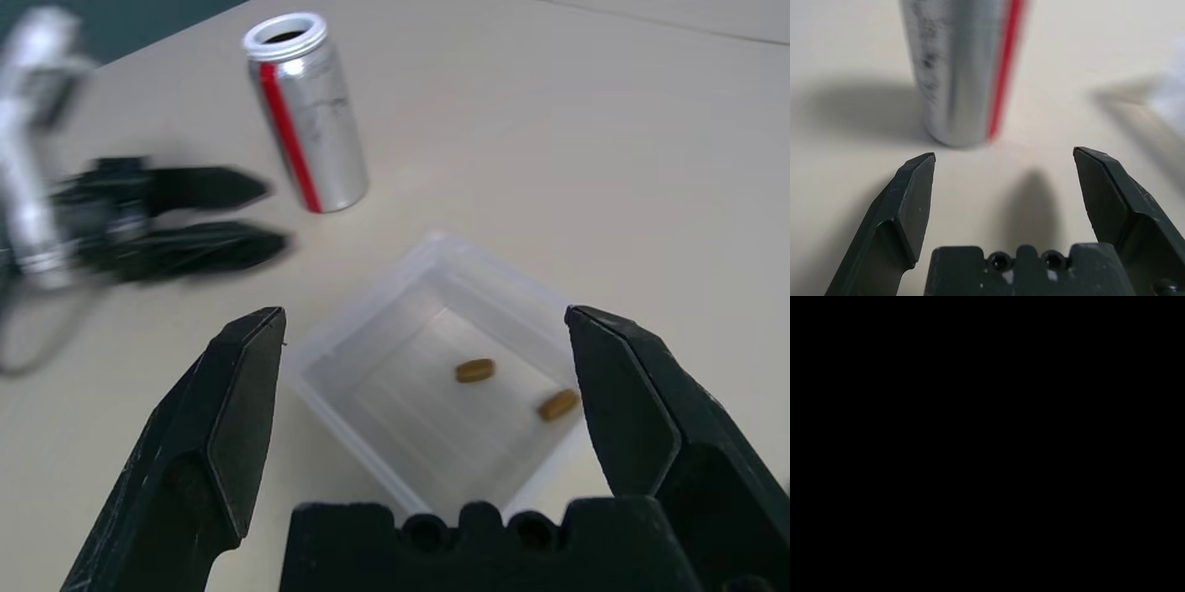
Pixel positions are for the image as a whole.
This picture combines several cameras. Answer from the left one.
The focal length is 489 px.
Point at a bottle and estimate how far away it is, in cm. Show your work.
Position in the image: (307, 115)
Opposite edges: (270, 128), (348, 99)
Size in the image = √((348 - 270)² + (128 - 99)²) = 83 px
Physical size ≈ 5.6 cm
Distance = focal length · physical size / size in the image = 489 · 5.6 / 83 = 33.0 cm
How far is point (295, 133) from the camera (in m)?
0.32
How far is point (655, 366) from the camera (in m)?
0.09
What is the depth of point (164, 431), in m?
0.08
